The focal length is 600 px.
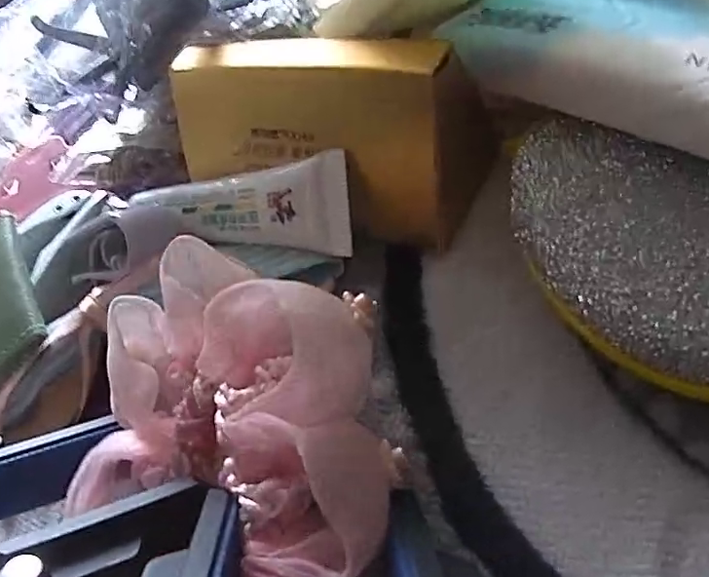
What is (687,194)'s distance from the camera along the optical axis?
11.9cm

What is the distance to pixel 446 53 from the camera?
13.8cm

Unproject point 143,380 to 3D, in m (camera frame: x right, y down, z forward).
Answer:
(-0.048, 0.020, 0.129)

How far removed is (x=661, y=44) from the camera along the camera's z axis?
121 millimetres

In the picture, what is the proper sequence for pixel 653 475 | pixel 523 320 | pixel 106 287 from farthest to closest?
pixel 106 287, pixel 523 320, pixel 653 475

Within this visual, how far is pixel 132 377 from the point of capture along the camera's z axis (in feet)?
0.430

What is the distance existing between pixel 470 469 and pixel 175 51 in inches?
5.93

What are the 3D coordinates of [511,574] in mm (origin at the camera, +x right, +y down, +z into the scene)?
(33, 58, 110)

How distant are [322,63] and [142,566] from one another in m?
0.128

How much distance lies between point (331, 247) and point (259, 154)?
0.040m

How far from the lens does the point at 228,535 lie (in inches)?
3.64

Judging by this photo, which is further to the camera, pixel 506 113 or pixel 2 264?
pixel 2 264

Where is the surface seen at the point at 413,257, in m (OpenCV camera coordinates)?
(0.016, -0.009, 0.164)

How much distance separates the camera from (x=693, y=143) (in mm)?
114

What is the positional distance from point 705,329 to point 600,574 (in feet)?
0.173

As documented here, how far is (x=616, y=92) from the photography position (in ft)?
0.412

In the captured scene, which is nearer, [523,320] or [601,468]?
[601,468]

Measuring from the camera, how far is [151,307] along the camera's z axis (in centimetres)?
13.7

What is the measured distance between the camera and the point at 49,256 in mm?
205

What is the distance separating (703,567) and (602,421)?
0.039m

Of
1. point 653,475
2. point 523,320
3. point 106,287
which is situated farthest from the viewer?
point 106,287

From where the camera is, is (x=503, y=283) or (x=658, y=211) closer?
(x=658, y=211)

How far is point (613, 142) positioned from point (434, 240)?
0.055 metres
